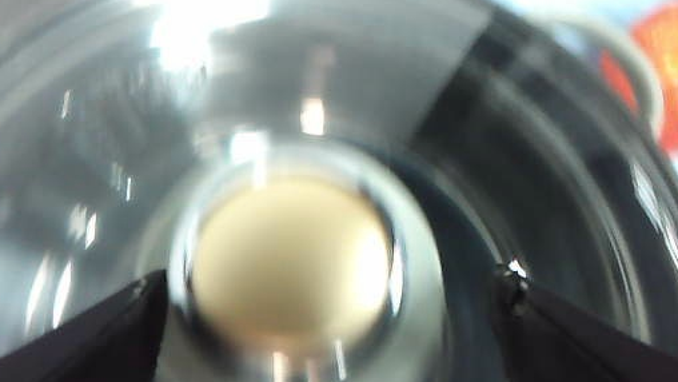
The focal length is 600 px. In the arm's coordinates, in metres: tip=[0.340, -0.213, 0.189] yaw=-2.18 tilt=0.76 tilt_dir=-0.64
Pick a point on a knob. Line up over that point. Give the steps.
Knob: at (292, 261)
Where the gripper would land: (330, 287)
Error right in the picture ≈ -0.008 m
Error up in the picture ≈ 0.001 m
Picture right, in the arm's axes = (cos(yaw), sin(yaw)) = (cos(-2.18), sin(-2.18)) = (-0.572, -0.820)
Picture up, in the arm's axes = (-sin(yaw), cos(yaw)) = (0.820, -0.572)
Move = error right × picture right + error up × picture up = -0.008 × (-0.572, -0.820) + 0.001 × (0.820, -0.572) = (0.005, 0.006) m
Goal = tip + move = (0.340, -0.213) + (0.005, 0.006) = (0.345, -0.207) m
Length of the move = √(0.005² + 0.006²) = 0.008 m
Lined up already (within 0.02 m)? 0.008 < 0.02, so yes
